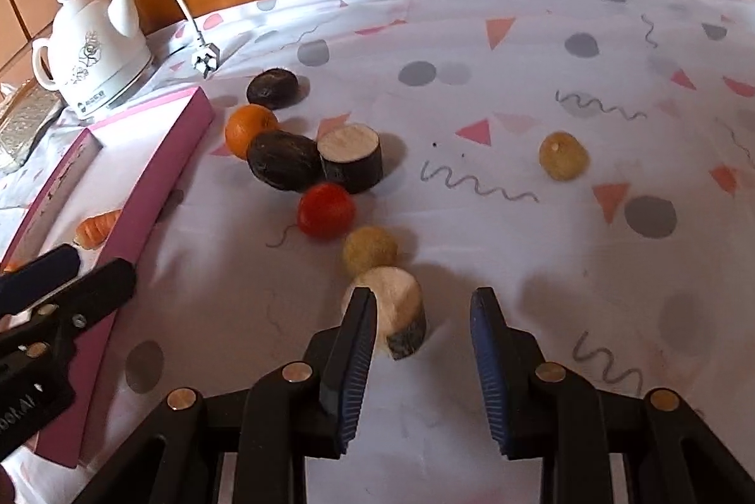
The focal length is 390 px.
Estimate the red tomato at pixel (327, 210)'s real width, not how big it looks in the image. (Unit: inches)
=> 1.2 inches
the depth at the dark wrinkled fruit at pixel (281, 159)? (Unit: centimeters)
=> 21.2 centimeters
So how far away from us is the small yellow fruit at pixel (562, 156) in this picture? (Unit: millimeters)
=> 199 millimeters
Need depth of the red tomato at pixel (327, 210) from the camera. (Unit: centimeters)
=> 19.2 centimeters
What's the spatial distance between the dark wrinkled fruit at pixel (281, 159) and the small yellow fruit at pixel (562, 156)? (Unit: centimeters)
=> 15.6 centimeters
